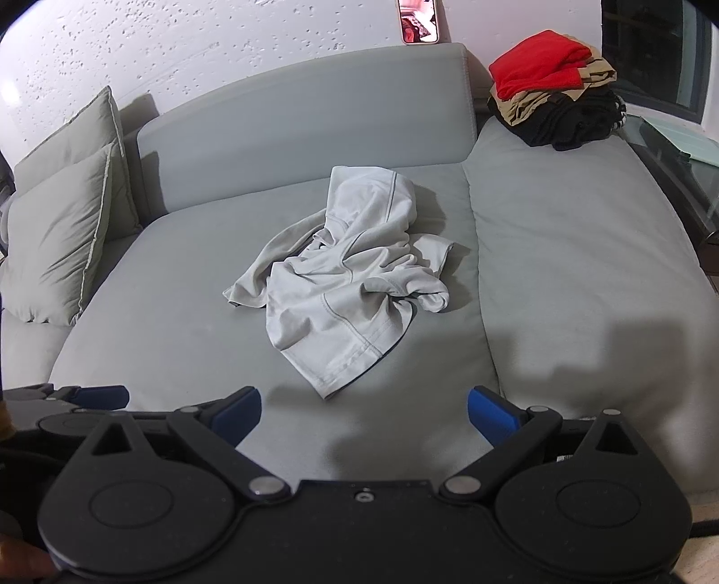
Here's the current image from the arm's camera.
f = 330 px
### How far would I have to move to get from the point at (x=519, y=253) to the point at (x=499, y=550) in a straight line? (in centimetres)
39

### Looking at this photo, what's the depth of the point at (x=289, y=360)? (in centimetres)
35

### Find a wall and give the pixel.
(x=225, y=45)

